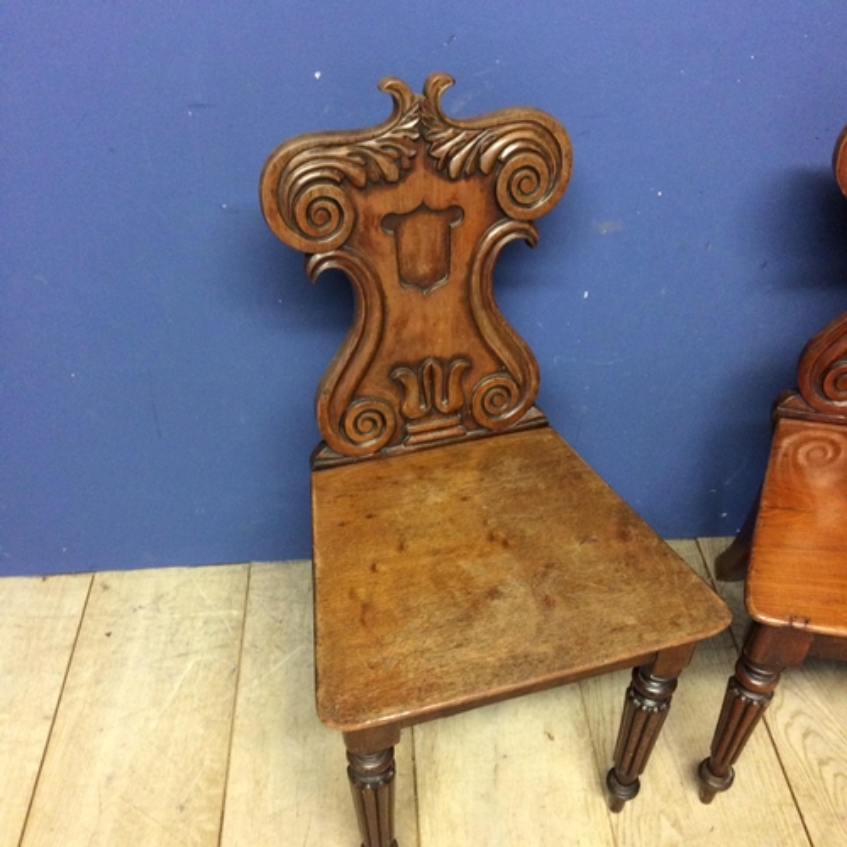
Question: Would a 0.1 metres slot accommodate the carved back splat at (x=420, y=263) widthwise? Yes or no?
Answer: no

Question: Before the grasp: does the chair leg foot at (x=736, y=724) fit within a 0.03 metres grip aperture? Yes or no?
Answer: no

Question: Actual length of the carved back splat at (x=420, y=263), please. Give it in metres.
Answer: 0.43 metres

